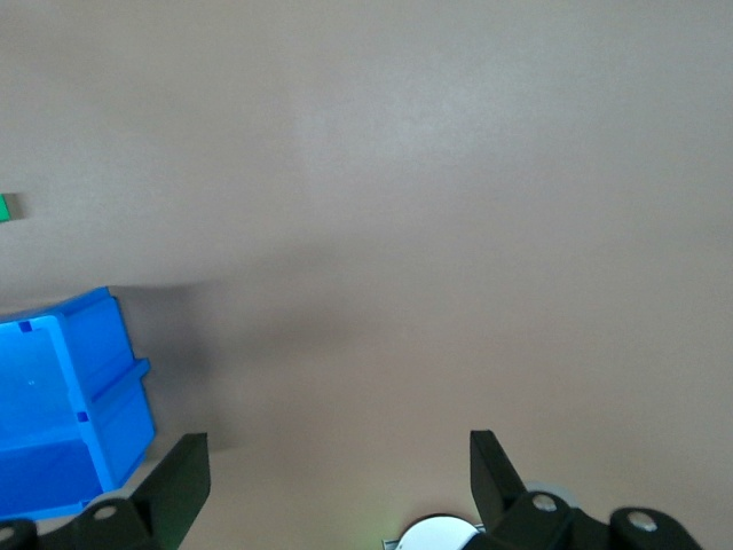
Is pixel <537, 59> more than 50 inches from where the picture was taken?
Nope

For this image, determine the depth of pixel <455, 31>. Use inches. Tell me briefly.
Pixel <455, 31> appears at a camera distance of 22.0 inches.

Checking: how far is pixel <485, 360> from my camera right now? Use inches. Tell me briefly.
Pixel <485, 360> sits 26.0 inches from the camera.

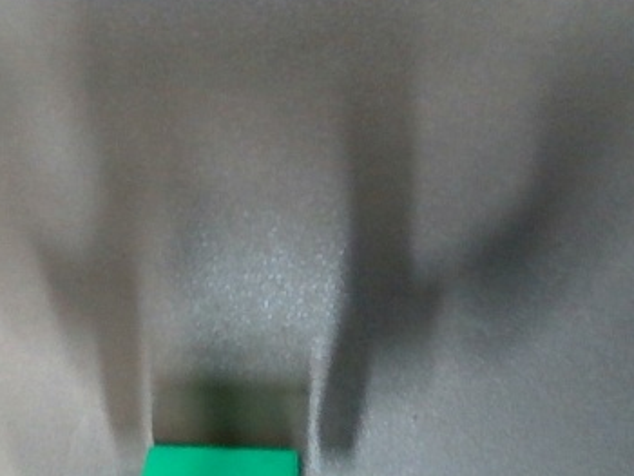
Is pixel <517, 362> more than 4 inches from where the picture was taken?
Yep

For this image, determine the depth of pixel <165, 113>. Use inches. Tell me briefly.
Pixel <165, 113> appears at a camera distance of 5.1 inches.

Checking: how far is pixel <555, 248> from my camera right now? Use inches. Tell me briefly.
Pixel <555, 248> sits 5.6 inches from the camera.

